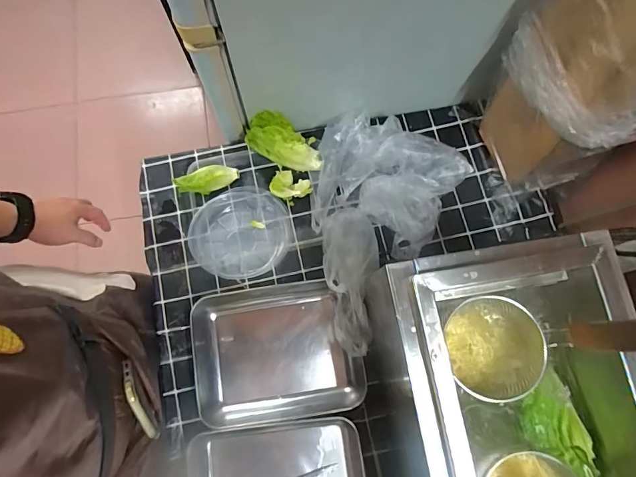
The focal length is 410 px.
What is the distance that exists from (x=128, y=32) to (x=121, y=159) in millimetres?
481

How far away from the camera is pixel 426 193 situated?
0.654 m

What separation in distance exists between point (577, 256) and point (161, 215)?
0.609 m

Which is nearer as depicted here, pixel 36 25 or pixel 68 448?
pixel 68 448

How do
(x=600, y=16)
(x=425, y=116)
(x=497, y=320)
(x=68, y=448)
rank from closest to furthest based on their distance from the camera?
1. (x=68, y=448)
2. (x=600, y=16)
3. (x=497, y=320)
4. (x=425, y=116)

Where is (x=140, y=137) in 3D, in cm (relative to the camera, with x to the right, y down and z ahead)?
(-70.9, -40.2, 160.0)

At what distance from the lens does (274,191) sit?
0.683 m

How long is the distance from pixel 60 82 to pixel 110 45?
0.235 m

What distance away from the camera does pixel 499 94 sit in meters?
0.653

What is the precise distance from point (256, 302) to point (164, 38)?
4.152 ft

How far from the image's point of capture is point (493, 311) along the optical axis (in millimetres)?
520

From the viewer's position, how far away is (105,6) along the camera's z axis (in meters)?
1.517

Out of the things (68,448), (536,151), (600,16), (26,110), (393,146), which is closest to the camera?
(68,448)

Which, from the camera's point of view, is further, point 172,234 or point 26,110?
point 26,110

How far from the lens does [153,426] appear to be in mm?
441

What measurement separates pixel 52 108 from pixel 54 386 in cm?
157.6

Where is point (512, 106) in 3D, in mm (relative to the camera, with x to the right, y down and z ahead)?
(298, -203, 638)

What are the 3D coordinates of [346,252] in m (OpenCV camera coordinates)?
(0.044, 0.022, 0.632)

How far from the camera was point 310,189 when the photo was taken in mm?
696

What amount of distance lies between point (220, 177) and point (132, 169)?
46.33 inches

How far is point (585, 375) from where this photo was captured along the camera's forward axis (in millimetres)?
516

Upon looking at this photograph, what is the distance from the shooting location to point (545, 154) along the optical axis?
595 millimetres
